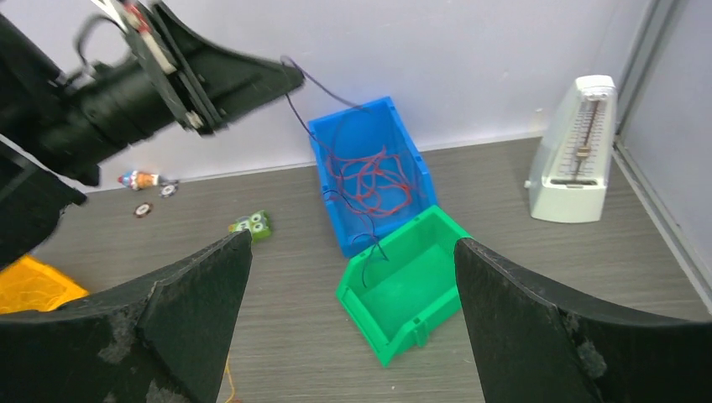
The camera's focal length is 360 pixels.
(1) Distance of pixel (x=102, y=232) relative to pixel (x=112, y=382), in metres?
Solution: Approx. 0.82 metres
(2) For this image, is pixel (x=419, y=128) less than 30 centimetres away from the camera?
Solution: No
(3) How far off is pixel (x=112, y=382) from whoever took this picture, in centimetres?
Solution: Approx. 7 centimetres
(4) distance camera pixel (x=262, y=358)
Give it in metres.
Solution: Approx. 0.49 metres
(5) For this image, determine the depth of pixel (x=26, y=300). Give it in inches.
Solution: Approx. 25 inches
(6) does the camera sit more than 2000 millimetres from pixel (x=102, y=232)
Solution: No
